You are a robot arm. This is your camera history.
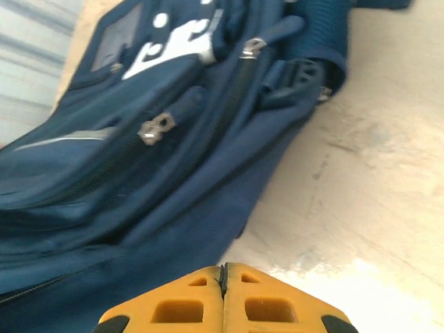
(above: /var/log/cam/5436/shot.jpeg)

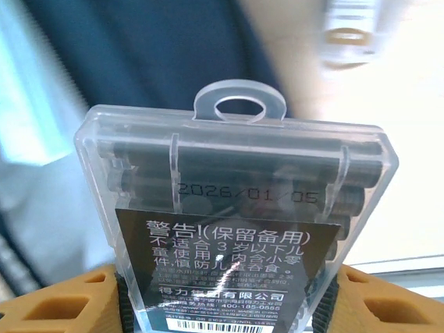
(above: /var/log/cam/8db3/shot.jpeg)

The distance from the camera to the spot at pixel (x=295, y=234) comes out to 6.9 centimetres.
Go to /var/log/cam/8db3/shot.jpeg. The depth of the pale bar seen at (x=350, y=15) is 18.6 centimetres.
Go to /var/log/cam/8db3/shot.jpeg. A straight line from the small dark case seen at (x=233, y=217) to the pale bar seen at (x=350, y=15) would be 17.6 centimetres long.
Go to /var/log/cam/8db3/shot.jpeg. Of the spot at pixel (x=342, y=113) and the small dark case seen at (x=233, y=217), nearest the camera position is the small dark case seen at (x=233, y=217).
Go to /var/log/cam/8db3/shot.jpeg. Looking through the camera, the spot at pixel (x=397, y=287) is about 7.4 centimetres away.
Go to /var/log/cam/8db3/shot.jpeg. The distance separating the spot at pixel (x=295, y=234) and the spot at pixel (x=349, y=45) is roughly 16.7 centimetres.
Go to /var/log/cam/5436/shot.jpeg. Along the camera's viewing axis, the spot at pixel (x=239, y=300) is 6.9 centimetres out.
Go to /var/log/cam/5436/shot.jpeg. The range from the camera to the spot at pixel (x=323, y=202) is 26.4 centimetres.
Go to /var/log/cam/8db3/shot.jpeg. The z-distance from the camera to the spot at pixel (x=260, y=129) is 6.2 centimetres.
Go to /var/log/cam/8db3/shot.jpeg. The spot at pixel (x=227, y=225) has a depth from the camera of 6.9 centimetres.
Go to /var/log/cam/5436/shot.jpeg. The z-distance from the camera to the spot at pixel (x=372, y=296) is 23.2 centimetres.
